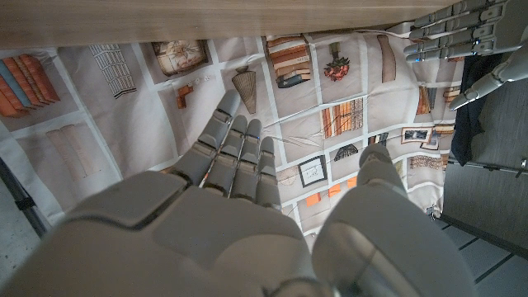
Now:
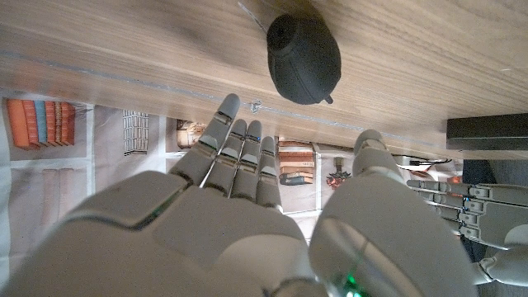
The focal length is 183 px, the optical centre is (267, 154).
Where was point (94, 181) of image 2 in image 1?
[99, 132]
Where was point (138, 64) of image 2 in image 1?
out of view
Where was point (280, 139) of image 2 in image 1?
[268, 39]
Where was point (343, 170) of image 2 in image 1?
[340, 56]
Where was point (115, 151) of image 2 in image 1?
[104, 96]
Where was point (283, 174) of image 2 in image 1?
[279, 77]
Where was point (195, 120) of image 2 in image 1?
[170, 37]
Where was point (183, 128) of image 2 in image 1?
[162, 52]
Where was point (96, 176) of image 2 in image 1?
[99, 127]
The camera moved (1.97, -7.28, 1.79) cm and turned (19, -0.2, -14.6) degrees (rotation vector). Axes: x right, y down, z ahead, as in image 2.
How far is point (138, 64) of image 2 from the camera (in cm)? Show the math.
Same point in image 1: out of view, so can't triangulate
Depth by eye ≈ 23.5 cm
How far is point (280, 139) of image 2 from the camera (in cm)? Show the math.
Same point in image 1: (268, 39)
Lens distortion: small, but non-square pixels can throw off triangulation
Depth by eye ≈ 63.9 cm
